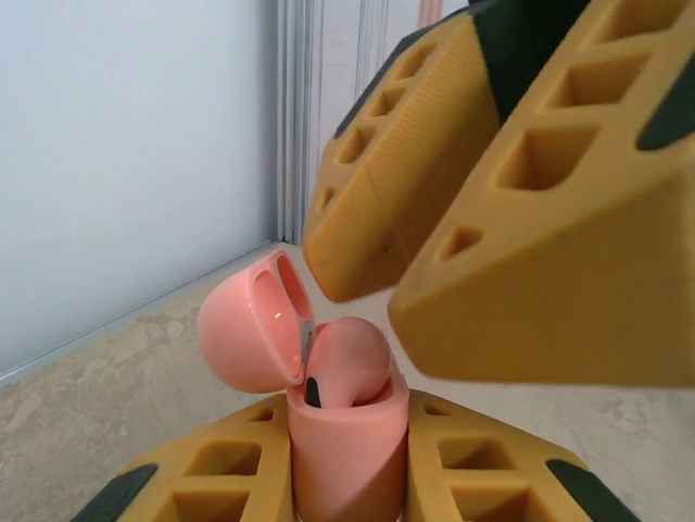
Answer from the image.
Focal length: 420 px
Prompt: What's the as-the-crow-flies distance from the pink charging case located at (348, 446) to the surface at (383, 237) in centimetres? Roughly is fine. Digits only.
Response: 4

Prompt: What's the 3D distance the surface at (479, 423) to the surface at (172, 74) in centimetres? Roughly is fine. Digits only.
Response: 71

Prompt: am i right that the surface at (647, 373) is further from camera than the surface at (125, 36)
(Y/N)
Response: N

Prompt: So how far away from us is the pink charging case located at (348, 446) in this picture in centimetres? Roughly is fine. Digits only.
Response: 7

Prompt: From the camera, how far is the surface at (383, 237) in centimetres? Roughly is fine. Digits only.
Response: 9

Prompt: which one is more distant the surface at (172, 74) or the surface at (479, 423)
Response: surface at (172, 74)

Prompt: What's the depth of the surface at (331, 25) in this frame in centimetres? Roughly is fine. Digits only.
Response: 73

